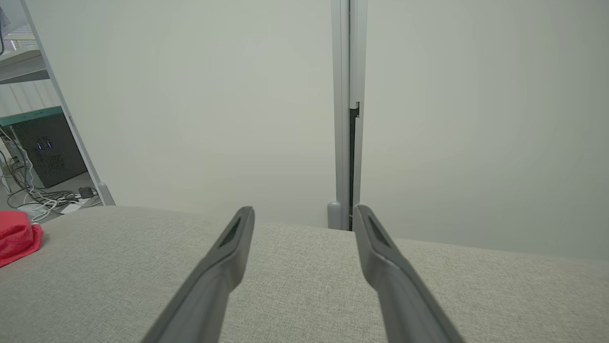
1. Which is the more distant of the dark computer case and the spot at (182, 133)?
The dark computer case
2. From where the camera is, is the spot at (241, 339) the more distant one compared to the spot at (489, 179)? Reply YES or NO.
NO
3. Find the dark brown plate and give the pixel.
No dark brown plate in view
4. Roughly how far is the spot at (569, 153) from the upright post at (343, 91) in the actual scene?
Around 0.463 m
